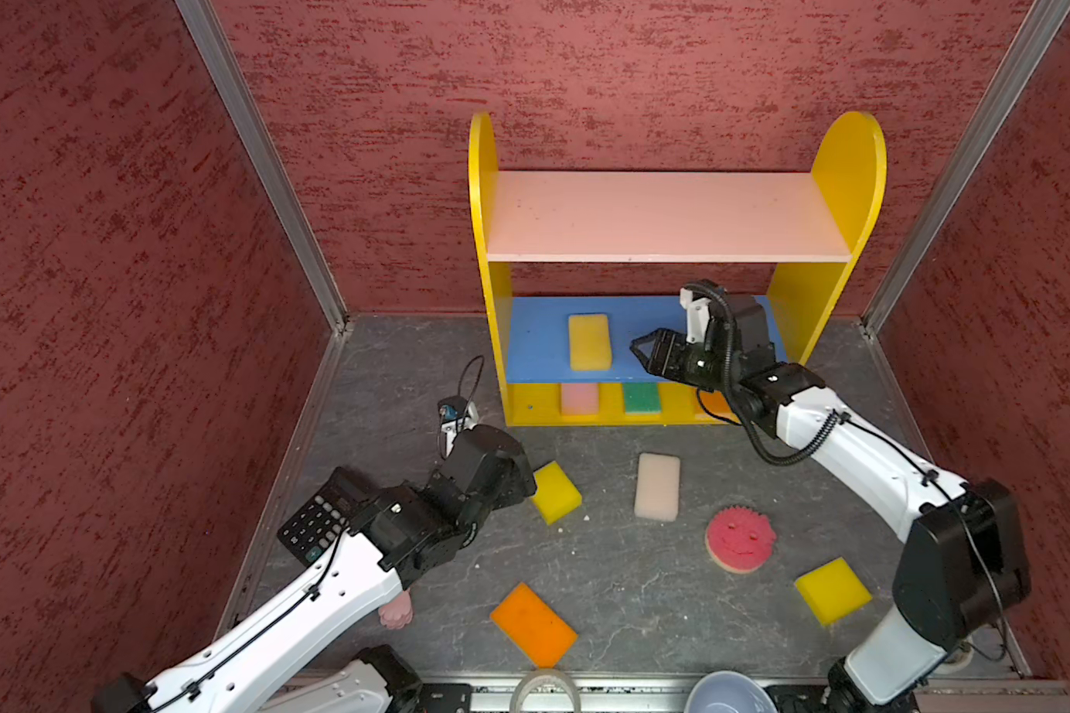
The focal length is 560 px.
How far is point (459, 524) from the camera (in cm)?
54.8
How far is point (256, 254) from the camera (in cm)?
96.8
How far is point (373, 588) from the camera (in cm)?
47.8
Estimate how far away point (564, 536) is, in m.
0.921
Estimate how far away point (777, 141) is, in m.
0.956
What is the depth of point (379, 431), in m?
1.048
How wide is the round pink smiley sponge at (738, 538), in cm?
10.2
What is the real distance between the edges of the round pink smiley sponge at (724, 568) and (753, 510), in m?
0.105
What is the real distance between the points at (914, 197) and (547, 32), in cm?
72.8
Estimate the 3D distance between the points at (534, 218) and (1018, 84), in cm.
78.0
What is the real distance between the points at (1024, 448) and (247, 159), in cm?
133.4
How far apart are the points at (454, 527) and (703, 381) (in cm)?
37.0
